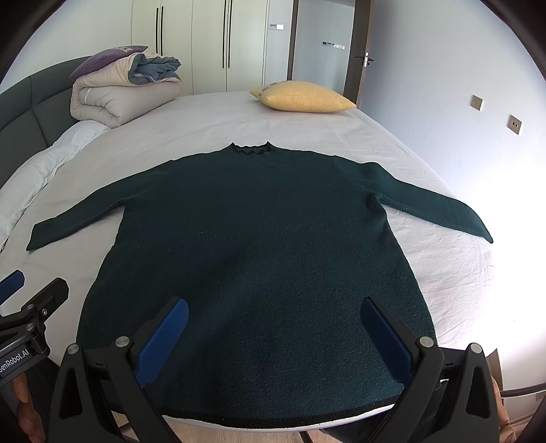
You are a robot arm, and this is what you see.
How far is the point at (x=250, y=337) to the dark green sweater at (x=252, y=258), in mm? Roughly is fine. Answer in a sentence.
That's roughly 95 millimeters.
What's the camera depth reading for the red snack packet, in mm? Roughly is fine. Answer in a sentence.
No red snack packet in view, so I can't say.
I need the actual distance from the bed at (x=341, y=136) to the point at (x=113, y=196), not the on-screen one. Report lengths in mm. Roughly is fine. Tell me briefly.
About 643 millimeters.
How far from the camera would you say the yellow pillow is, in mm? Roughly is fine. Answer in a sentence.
The depth is 686 millimeters.
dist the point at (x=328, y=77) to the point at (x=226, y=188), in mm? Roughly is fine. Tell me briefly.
About 2830 millimeters, straight-line.
